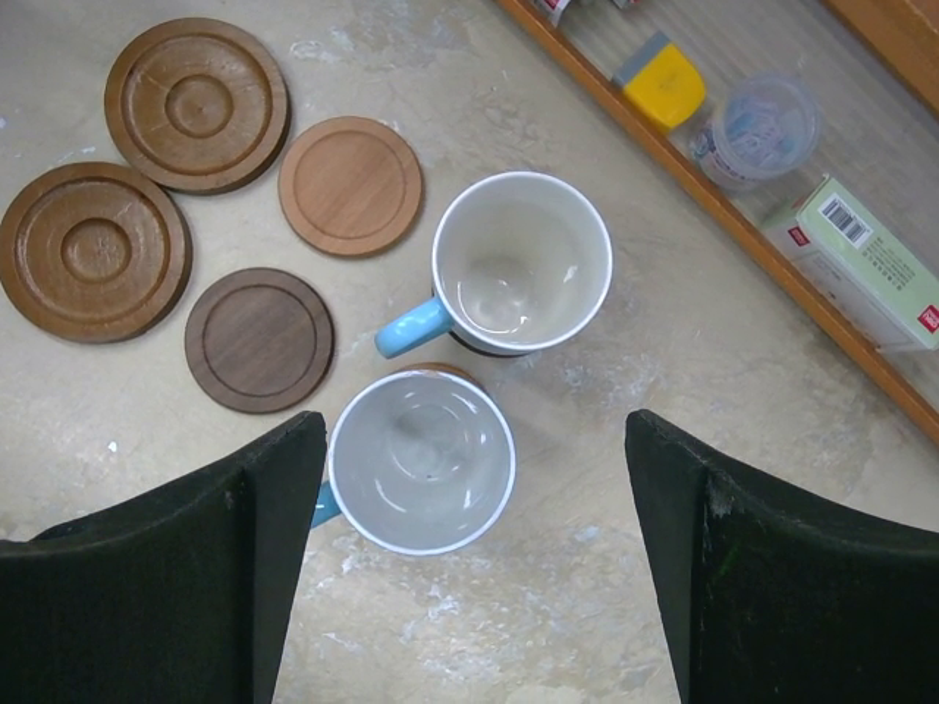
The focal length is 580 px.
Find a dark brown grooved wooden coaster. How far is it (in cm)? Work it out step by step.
Pixel: (96, 245)
Opposite edges: (96, 163), (96, 342)
Size in pixels = 342 - 163 = 179 px
Actual size ≈ 10.9 cm
Distance = focal length * actual size / size in pixels = 580 * 10.9 / 179 = 35.3 cm
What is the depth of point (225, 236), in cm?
35.9
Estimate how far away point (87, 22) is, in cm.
35.9
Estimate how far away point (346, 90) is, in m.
0.370
